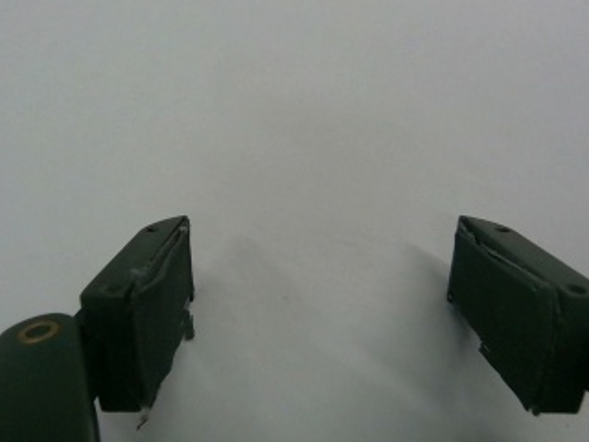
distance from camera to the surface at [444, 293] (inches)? The depth is 4.3 inches.
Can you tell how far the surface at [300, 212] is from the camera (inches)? I'd estimate 4.7 inches.
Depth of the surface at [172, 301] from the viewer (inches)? Somewhere near 3.0 inches.
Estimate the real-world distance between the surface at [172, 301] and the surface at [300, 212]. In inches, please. I'd say 2.1 inches.
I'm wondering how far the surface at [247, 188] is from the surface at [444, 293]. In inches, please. They're about 2.5 inches apart.
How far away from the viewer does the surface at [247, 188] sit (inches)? Roughly 4.8 inches from the viewpoint.
